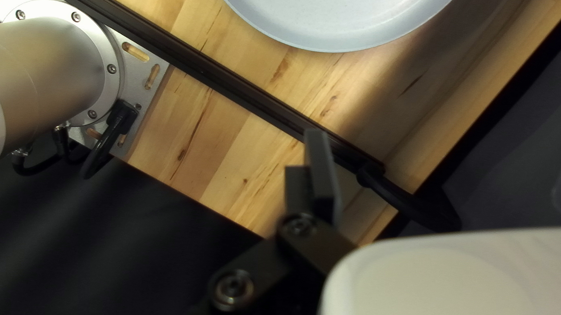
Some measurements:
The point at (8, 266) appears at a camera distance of 399 mm.
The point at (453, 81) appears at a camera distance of 393 mm.
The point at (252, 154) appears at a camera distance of 442 mm.
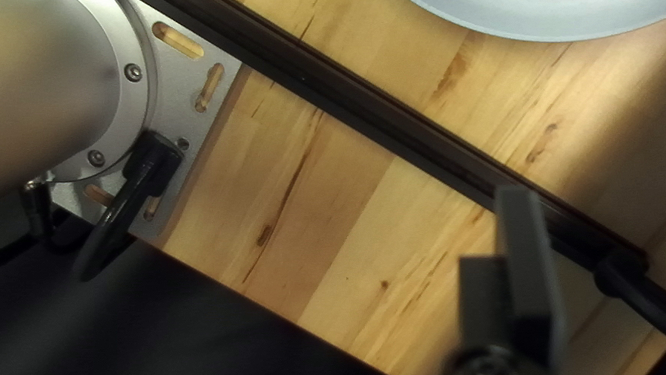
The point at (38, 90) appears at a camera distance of 366 mm.
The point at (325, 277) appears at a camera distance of 460 mm.
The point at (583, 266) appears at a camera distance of 403 mm.
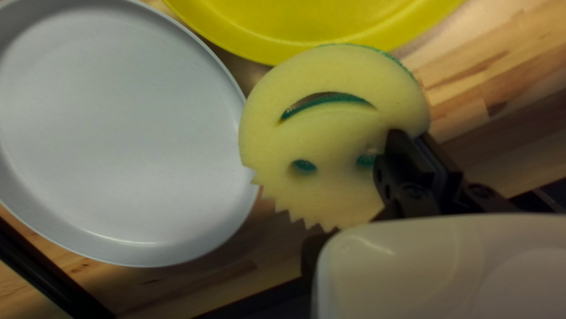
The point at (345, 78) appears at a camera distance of 135 mm.
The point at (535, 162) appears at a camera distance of 264 mm.
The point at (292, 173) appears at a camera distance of 168 mm.
